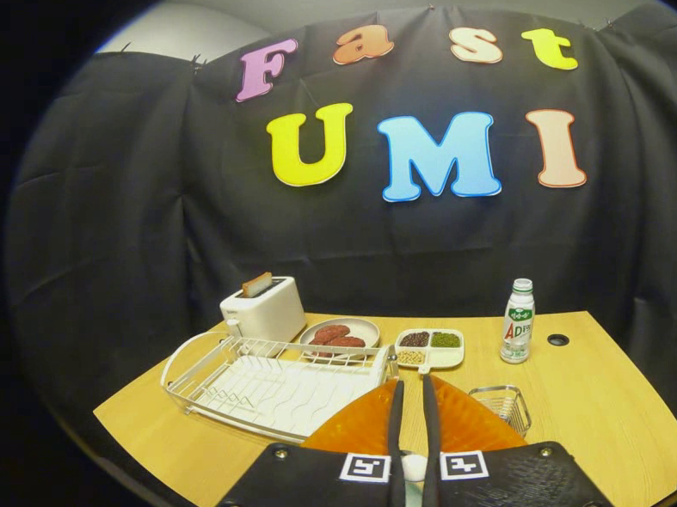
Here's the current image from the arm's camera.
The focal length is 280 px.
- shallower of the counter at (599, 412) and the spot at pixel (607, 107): The counter at (599, 412).
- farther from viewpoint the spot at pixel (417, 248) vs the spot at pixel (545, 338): The spot at pixel (417, 248).
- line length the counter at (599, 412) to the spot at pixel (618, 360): 194 mm.
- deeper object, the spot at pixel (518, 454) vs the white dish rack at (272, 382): The white dish rack at (272, 382).
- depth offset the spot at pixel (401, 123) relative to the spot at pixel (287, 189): -162 mm.
